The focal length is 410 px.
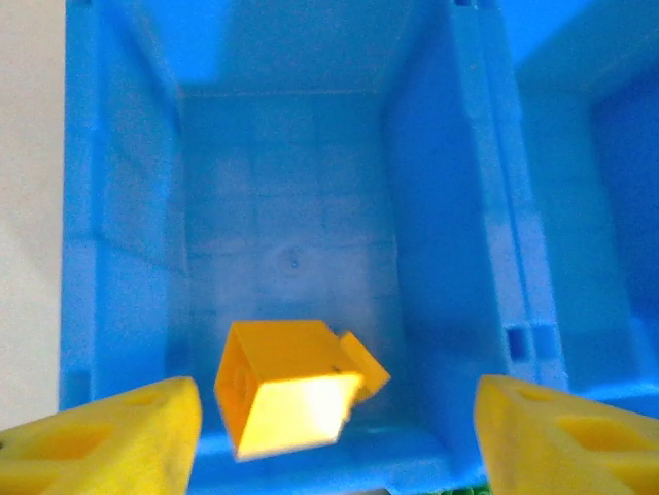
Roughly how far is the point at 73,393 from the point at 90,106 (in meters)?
0.093

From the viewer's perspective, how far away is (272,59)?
0.218 metres

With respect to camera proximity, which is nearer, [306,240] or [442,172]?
[442,172]

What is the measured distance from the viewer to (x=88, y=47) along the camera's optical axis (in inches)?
5.47

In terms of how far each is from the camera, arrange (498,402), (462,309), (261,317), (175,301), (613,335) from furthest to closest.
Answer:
(613,335), (261,317), (175,301), (462,309), (498,402)

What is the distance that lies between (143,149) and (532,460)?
0.180 metres

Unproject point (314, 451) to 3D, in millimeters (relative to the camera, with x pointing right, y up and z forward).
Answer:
(-7, -98, 194)

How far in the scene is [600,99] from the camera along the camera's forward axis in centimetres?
27.3

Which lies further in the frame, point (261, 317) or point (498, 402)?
point (261, 317)

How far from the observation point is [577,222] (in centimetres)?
26.7

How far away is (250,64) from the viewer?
0.222 meters

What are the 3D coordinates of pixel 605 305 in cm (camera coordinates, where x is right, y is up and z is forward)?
(17.9, -3.8, 26.0)

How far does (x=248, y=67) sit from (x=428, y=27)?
9.9 centimetres

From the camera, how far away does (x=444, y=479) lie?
17.9cm

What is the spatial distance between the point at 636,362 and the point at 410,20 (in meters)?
0.248

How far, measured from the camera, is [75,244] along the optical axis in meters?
0.128

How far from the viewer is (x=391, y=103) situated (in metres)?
0.238

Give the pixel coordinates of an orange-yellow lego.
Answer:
[289, 396]
